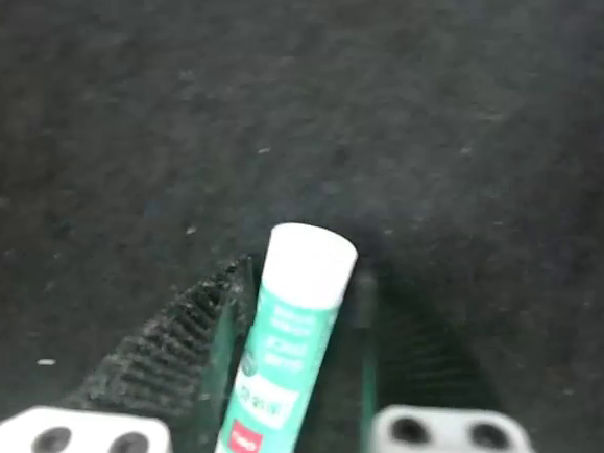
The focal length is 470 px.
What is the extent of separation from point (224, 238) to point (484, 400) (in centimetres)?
7.0

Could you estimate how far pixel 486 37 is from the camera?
0.106m

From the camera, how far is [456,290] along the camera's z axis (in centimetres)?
12.6

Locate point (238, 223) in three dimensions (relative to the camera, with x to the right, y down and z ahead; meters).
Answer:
(-0.016, -0.001, 0.122)

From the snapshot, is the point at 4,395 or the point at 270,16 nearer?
the point at 270,16

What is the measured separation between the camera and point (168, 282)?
0.421 ft

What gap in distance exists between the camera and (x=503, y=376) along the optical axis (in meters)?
0.134

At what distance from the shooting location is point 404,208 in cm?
11.9

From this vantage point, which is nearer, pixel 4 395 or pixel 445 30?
pixel 445 30

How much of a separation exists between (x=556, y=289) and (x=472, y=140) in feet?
0.150

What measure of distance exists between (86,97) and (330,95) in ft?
0.193

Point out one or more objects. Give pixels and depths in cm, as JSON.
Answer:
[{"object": "glue stick", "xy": [292, 332], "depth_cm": 11.3}]

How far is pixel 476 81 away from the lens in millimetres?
109

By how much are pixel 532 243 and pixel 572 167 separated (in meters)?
0.020

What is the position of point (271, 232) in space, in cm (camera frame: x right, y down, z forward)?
(-0.8, 0.1, 12.3)

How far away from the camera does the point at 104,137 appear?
0.116 meters

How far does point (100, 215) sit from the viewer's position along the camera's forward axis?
0.403ft
